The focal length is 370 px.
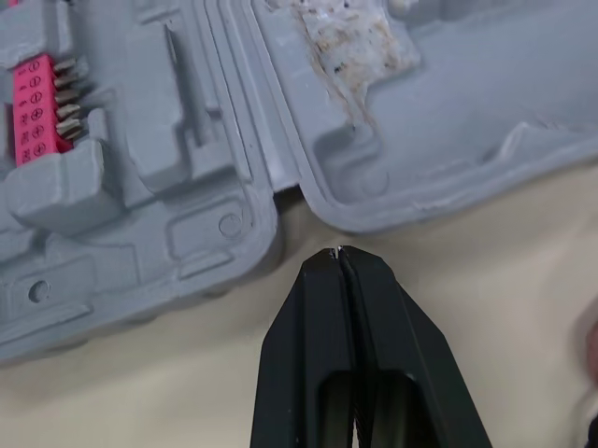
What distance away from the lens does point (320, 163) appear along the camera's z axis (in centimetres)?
10.4

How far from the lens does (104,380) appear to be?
111mm

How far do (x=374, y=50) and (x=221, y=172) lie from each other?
0.063 meters

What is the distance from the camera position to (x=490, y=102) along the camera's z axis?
111mm

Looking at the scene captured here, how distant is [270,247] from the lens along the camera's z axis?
9.5 centimetres

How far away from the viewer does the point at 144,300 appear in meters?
0.097

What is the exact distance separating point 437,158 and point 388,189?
0.018 meters

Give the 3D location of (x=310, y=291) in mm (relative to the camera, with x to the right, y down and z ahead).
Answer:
(2, 13, 71)

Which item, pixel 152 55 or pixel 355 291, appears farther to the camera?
pixel 152 55

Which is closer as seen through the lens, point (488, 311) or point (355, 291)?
point (355, 291)

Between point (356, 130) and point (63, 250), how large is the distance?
10.0cm

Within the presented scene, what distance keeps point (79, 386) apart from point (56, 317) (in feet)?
0.084

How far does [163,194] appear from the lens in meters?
0.117

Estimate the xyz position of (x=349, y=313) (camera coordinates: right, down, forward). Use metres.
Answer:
(0.009, 0.017, 0.070)

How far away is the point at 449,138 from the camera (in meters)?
0.109

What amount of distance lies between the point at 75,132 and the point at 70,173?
2.2 centimetres

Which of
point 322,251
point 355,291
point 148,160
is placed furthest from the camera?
point 148,160

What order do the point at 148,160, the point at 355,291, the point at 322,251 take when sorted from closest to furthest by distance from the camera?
the point at 355,291 < the point at 322,251 < the point at 148,160

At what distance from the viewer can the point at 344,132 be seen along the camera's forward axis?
0.343 feet

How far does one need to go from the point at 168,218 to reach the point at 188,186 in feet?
0.039

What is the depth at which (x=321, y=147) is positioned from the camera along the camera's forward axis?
0.339 ft

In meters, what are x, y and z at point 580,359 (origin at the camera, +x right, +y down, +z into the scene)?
(0.069, 0.033, 0.090)
